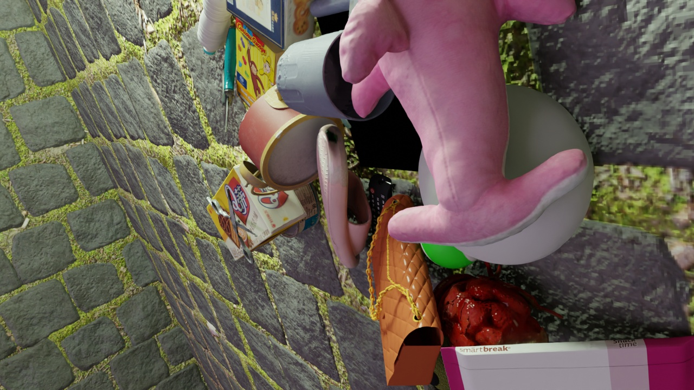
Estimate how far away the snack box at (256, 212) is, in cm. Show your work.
Edge pixels: (226, 245), (293, 190)
Actual span across the view ≈ 13.5 cm
Span in pixels = √((293 − 226)² + (245 − 190)²) = 87 px
Focal length ≈ 500 px
Distance = focal length × actual span / span in pixels = 500 × 13.5 / 87 = 77.6 cm
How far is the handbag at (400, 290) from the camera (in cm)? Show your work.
Edge pixels: (384, 204), (425, 385)
Actual span across the view ≈ 19.7 cm
Span in pixels = √((425 − 384)² + (385 − 204)²) = 186 px
Distance = focal length × actual span / span in pixels = 500 × 19.7 / 186 = 53.0 cm
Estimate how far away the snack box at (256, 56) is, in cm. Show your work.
Edge pixels: (245, 24), (245, 105)
Actual span across the view ≈ 10.9 cm
Span in pixels = 105 − 24 = 81 px
Distance = focal length × actual span / span in pixels = 500 × 10.9 / 81 = 67.3 cm
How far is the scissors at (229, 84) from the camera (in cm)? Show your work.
Edge pixels: (230, 26), (226, 131)
Actual span across the view ≈ 15.4 cm
Span in pixels = √((230 − 226)² + (131 − 26)²) = 105 px
Distance = focal length × actual span / span in pixels = 500 × 15.4 / 105 = 73.3 cm
